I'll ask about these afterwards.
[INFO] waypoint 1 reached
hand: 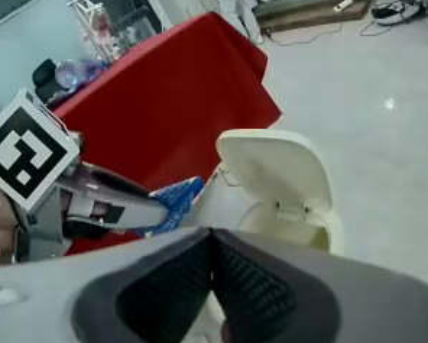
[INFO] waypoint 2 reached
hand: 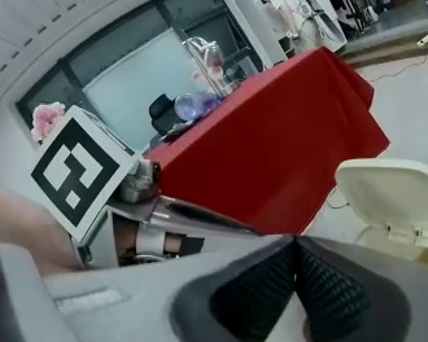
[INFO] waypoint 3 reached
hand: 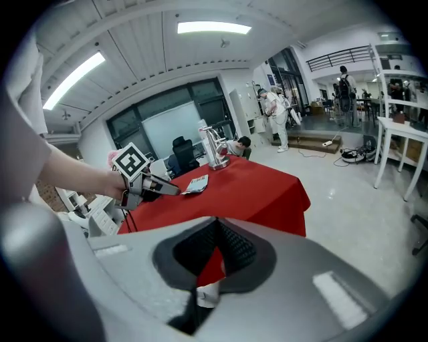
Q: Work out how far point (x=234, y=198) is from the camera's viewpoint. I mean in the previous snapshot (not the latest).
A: 34.2 cm
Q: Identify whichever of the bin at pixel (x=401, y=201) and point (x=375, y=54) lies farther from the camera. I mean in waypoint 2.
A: point (x=375, y=54)
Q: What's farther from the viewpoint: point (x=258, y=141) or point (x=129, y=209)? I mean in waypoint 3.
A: point (x=258, y=141)
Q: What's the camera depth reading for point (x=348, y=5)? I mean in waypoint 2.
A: 238.5 cm
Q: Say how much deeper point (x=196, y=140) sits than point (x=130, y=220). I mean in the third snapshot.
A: 253.7 cm
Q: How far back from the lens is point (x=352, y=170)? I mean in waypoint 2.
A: 25.2 cm
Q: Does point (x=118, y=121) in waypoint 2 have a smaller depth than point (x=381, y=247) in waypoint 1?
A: no
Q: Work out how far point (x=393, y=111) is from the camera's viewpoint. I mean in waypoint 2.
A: 99.6 cm
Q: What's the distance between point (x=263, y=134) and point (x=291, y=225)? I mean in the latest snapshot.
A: 297.9 cm
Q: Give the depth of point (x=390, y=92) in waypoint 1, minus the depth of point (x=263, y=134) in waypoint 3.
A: -178.5 cm
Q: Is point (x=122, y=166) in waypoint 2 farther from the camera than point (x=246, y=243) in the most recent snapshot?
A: yes
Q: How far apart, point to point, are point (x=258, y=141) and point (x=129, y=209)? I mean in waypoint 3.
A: 310.3 cm
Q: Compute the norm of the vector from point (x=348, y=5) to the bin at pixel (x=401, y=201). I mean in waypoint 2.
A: 447.1 cm
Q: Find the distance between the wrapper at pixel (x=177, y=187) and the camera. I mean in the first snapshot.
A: 25.3 cm
